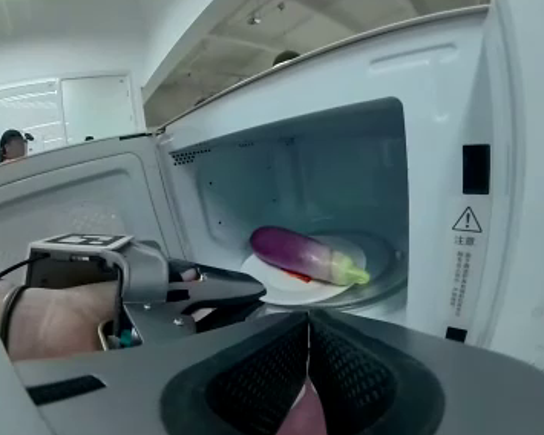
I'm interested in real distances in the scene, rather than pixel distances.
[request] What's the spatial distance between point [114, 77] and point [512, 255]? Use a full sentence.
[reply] Between point [114, 77] and point [512, 255], the distance is 371 centimeters.
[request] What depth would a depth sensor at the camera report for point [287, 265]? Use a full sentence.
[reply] The camera's distance to point [287, 265] comes out to 27 centimeters.
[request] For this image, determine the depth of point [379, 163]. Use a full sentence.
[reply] The z-distance from the camera to point [379, 163] is 33 centimeters.
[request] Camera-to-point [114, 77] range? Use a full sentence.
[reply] Point [114, 77] is at a depth of 247 centimeters.
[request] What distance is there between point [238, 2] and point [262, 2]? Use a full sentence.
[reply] The segment joining point [238, 2] and point [262, 2] has a length of 200 centimeters.
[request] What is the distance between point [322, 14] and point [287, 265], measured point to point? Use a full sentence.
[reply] The estimated distance from point [287, 265] to point [322, 14] is 455 centimeters.
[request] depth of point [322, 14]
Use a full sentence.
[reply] The distance from the camera to point [322, 14] is 304 centimeters.
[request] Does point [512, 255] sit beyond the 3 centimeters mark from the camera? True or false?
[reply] true
